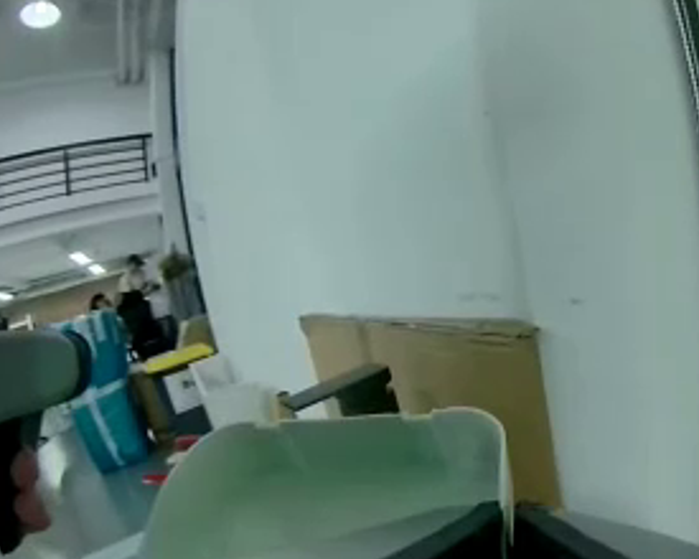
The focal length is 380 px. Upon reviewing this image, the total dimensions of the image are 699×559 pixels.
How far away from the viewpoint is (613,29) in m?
0.199

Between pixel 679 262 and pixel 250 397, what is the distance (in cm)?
130.3

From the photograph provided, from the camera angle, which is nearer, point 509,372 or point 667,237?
point 667,237

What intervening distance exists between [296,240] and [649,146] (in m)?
0.706

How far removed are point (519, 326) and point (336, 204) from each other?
1.353 feet

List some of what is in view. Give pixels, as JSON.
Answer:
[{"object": "dish", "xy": [329, 481]}]

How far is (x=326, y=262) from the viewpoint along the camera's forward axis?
28.13 inches

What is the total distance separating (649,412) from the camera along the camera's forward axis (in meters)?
0.199

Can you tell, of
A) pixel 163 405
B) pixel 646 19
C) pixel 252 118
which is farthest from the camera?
pixel 163 405

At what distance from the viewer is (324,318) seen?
2.325 ft

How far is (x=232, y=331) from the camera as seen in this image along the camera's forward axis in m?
1.832

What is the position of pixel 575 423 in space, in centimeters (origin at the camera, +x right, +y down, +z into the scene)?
(17.3, 11.8, 25.6)

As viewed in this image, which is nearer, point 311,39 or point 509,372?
point 509,372

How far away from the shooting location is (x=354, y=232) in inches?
23.27

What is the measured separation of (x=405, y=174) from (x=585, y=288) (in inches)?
10.88

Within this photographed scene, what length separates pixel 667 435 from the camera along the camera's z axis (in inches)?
8.50

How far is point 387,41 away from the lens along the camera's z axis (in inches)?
17.64

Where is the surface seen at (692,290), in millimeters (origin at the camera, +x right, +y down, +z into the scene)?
(295, 7, 244)
